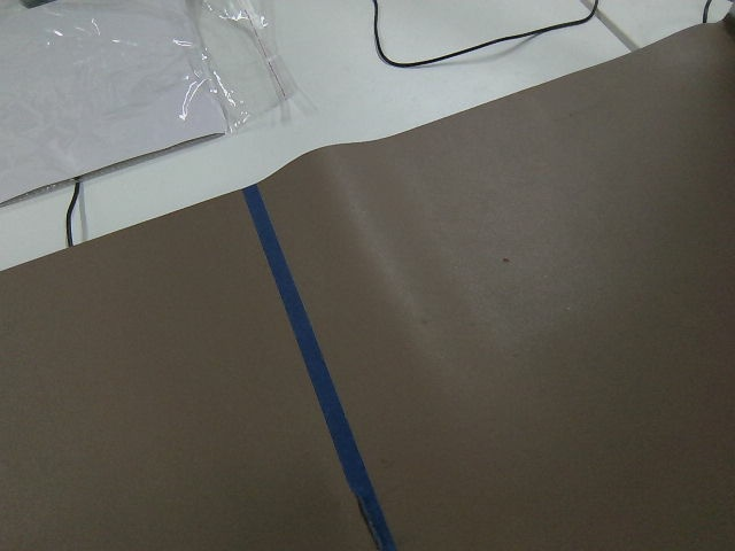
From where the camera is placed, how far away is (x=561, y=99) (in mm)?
366

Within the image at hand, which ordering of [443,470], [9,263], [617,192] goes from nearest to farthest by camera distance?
[443,470]
[617,192]
[9,263]

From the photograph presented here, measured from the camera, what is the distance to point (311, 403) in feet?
0.891

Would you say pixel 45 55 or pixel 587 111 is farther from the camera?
pixel 45 55

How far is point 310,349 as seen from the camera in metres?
0.286

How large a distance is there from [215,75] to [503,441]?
47.2 centimetres

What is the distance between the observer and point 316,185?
340 millimetres

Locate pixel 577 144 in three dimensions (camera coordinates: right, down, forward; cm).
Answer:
(13.5, -8.7, 34.6)

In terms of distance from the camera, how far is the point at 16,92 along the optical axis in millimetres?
551

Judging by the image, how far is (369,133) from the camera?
0.505 metres

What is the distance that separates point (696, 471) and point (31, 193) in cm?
54.7

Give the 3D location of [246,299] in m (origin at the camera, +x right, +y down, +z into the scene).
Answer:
(-0.069, 0.012, 0.304)

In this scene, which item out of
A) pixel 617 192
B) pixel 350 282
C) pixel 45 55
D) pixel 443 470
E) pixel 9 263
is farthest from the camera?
pixel 45 55

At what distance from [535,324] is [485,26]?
16.21 inches

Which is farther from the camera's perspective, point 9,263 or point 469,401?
point 9,263

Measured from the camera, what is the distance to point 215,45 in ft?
1.902

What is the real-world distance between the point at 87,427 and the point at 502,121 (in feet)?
1.013

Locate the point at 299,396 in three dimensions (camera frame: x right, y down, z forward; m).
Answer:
(-0.035, 0.060, 0.274)

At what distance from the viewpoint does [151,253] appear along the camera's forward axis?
324mm

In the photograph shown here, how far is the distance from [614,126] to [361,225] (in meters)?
0.182

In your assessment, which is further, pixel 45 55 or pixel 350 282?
pixel 45 55

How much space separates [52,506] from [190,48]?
48.1 cm

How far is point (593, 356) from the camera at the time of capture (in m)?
0.274
